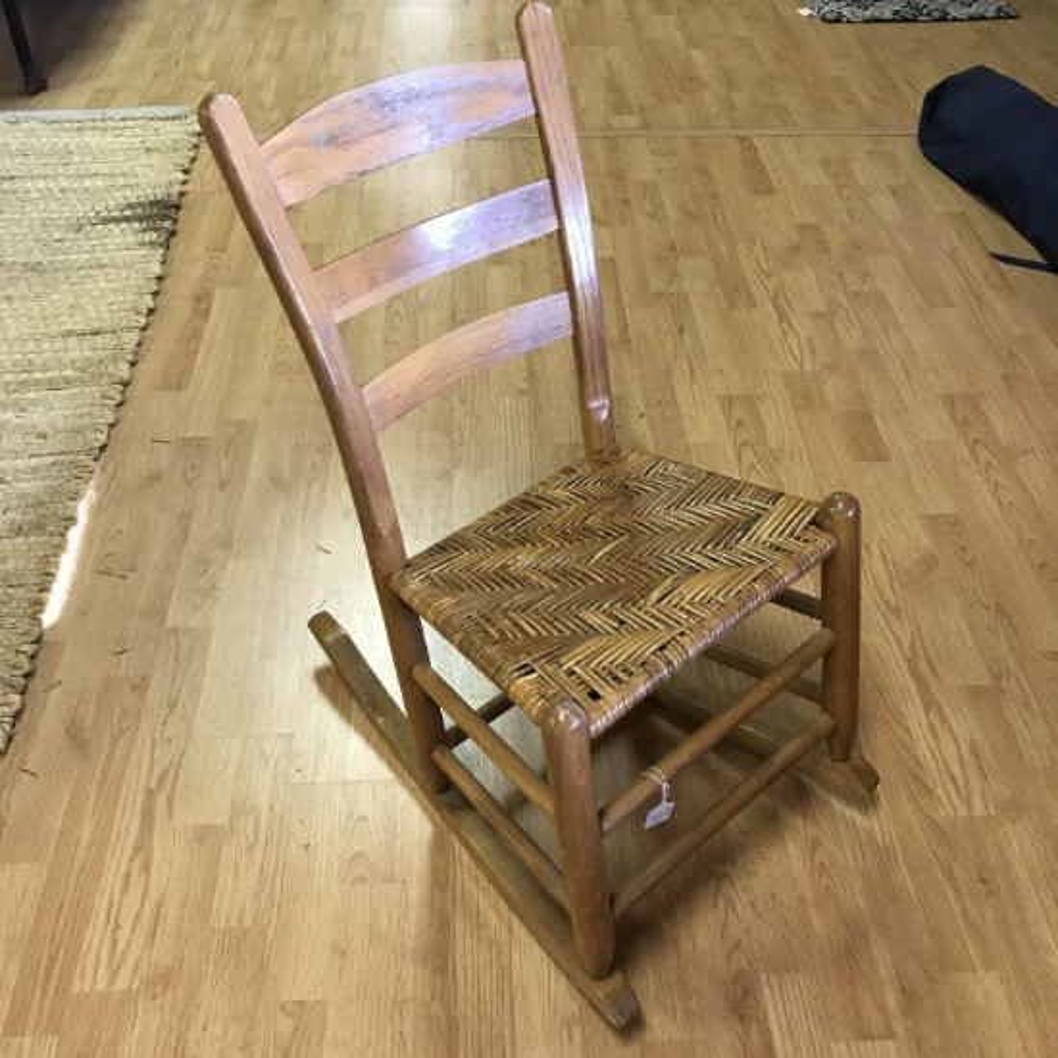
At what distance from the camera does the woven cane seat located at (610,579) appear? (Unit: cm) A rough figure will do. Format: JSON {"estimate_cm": 188}
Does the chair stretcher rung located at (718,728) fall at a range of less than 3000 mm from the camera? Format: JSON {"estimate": true}
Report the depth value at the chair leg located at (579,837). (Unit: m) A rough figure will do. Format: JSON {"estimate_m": 1.75}
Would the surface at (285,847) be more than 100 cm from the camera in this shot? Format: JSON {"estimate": true}
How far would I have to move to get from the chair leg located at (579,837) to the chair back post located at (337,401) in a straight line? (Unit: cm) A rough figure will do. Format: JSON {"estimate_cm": 51}
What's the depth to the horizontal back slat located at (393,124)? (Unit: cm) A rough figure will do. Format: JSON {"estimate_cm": 188}
